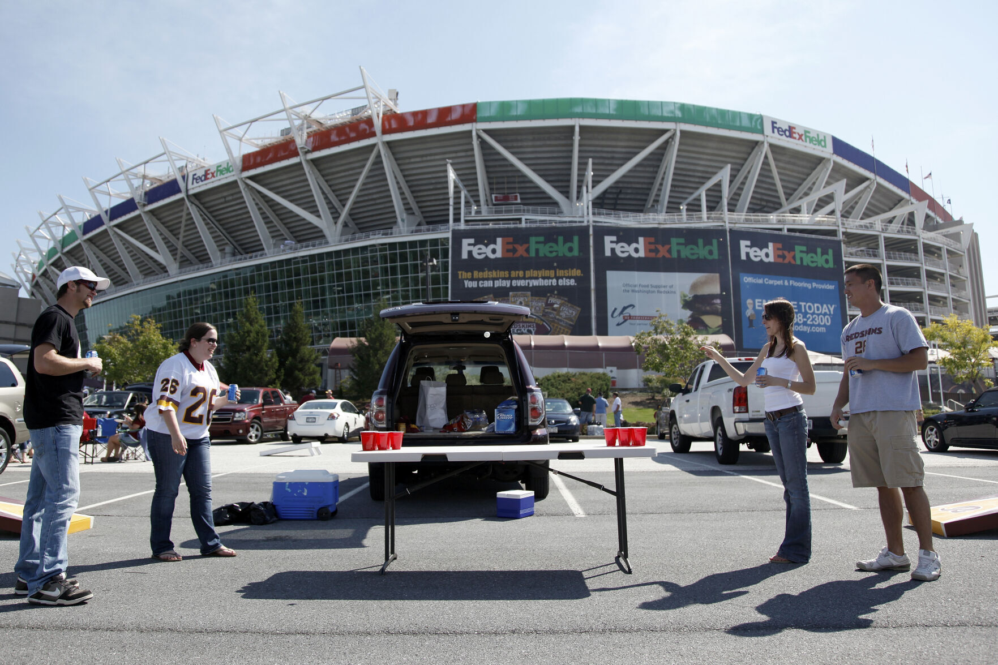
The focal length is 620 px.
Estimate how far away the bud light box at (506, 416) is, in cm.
607.0
